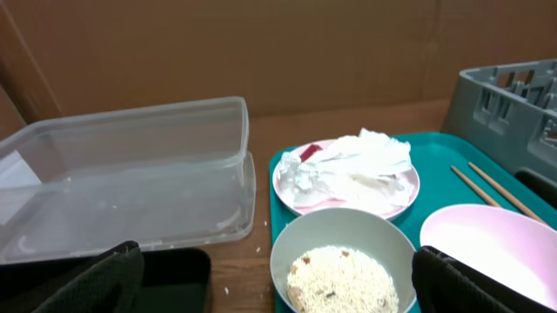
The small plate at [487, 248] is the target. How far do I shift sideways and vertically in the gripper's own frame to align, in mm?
It's 199mm to the right and 123mm down in the gripper's frame.

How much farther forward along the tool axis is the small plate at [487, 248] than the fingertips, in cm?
Looks like 13.1cm.

